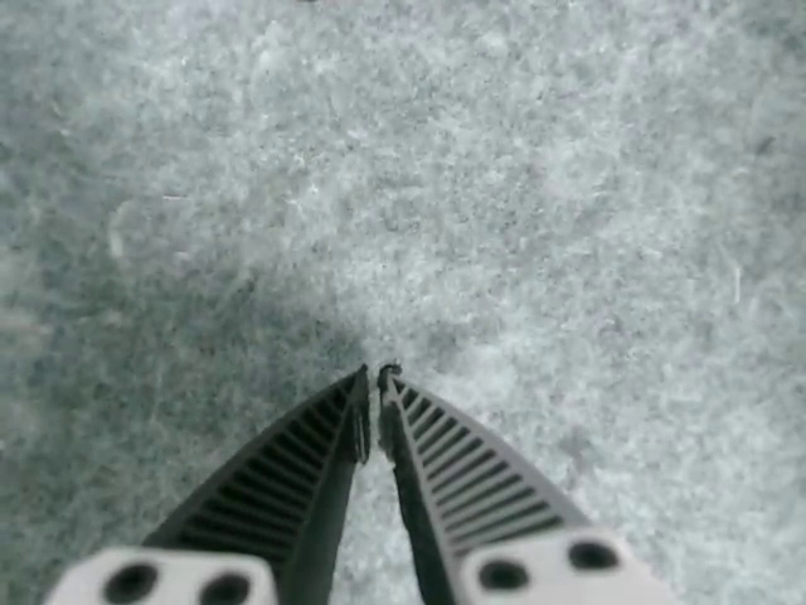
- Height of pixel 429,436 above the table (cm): 3.0
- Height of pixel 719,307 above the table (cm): 0.0
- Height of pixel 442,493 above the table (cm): 4.3
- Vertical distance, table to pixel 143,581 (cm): 5.6
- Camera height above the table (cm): 13.3
